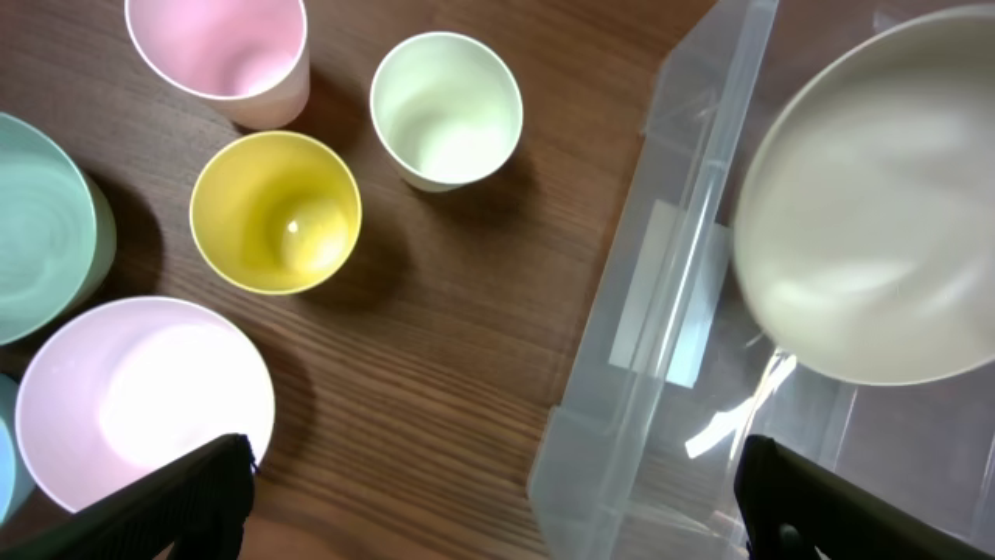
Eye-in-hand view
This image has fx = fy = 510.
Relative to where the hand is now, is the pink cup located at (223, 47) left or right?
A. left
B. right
A
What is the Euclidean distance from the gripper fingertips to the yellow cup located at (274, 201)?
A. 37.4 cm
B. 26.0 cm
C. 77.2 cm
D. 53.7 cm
B
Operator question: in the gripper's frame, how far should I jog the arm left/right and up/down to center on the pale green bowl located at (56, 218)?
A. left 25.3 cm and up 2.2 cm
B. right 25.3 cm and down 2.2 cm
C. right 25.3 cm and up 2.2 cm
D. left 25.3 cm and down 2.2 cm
D
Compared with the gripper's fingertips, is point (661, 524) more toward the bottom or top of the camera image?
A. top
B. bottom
B
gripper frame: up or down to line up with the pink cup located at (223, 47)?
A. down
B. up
B
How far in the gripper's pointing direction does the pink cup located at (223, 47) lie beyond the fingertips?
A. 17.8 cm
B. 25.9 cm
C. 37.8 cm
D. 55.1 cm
B
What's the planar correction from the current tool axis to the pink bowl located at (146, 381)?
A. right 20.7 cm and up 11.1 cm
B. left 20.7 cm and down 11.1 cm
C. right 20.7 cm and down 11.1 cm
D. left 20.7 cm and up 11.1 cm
B
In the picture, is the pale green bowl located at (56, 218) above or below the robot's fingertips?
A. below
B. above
B
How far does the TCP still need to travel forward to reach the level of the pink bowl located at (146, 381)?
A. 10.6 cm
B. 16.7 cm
B
